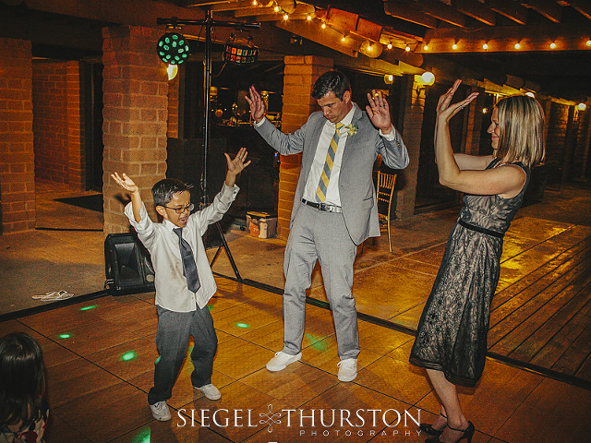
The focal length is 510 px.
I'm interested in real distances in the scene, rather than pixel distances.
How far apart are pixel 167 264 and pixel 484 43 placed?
5713 mm

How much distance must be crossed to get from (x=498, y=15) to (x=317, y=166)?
4.64 m

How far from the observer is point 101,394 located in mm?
2961

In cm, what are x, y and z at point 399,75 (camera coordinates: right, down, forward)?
(172, -242, 846)

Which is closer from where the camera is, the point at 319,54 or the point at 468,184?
the point at 468,184

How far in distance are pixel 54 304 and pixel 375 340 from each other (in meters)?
2.63

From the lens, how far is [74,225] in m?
7.12

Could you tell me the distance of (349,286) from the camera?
3214 mm

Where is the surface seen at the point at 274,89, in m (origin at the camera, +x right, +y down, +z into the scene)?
(-0.37, -2.36, 9.14)

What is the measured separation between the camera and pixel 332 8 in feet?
17.7

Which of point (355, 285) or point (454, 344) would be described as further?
point (355, 285)

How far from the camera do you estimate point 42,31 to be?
654cm

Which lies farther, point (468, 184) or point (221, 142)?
point (221, 142)

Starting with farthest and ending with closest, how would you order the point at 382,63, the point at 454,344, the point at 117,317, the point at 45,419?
the point at 382,63, the point at 117,317, the point at 454,344, the point at 45,419

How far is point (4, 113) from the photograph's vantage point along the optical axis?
20.8 feet

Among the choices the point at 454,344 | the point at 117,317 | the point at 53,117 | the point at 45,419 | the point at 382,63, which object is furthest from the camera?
the point at 53,117

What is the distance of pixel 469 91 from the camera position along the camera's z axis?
34.7ft

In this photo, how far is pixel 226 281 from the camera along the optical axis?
5.08m

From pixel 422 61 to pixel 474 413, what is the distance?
6.29 meters

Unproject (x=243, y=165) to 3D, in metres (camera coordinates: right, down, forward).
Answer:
(-0.29, -0.32, 2.90)

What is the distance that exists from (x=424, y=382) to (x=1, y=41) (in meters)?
6.15

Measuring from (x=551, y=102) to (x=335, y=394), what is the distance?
1544 cm

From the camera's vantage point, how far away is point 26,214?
6.70m
